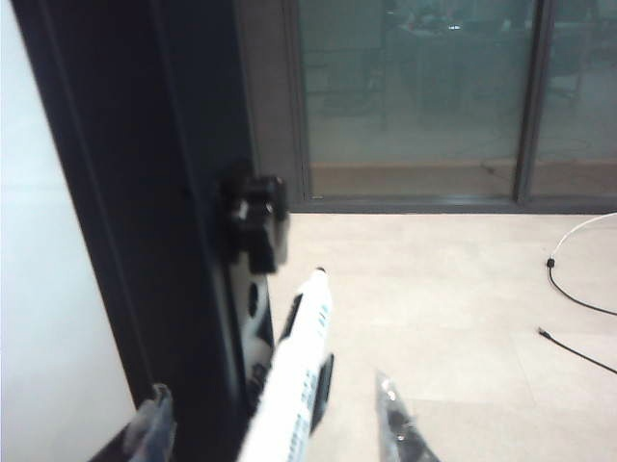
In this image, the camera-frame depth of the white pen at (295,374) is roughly 10.5 cm.
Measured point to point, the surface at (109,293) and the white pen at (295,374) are 4.6 cm apart.
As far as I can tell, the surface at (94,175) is 7.9 cm from the camera.
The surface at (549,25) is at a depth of 176.1 cm.
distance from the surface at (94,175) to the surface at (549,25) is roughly 211.1 cm
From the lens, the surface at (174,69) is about 7.0 cm away.
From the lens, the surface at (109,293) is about 9.5 cm away.
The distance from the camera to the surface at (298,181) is 213.7 cm.
